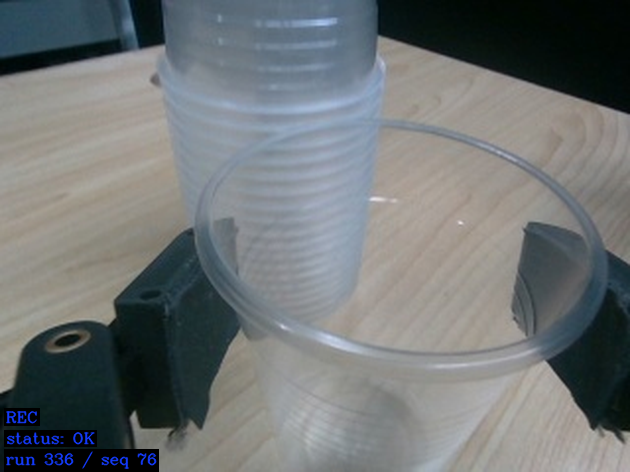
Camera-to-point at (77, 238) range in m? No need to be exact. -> About 0.21 m
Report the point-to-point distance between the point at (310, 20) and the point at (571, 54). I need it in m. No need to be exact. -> About 0.95 m
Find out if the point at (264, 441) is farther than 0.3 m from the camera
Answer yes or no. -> No
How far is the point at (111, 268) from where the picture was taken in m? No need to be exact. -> About 0.19 m
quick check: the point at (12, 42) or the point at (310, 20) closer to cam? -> The point at (310, 20)
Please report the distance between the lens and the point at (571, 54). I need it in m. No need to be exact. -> About 0.83 m
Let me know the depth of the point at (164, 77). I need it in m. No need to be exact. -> About 0.12 m
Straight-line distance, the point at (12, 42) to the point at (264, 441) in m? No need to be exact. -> About 1.67 m
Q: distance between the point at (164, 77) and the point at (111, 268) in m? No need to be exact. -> About 0.10 m
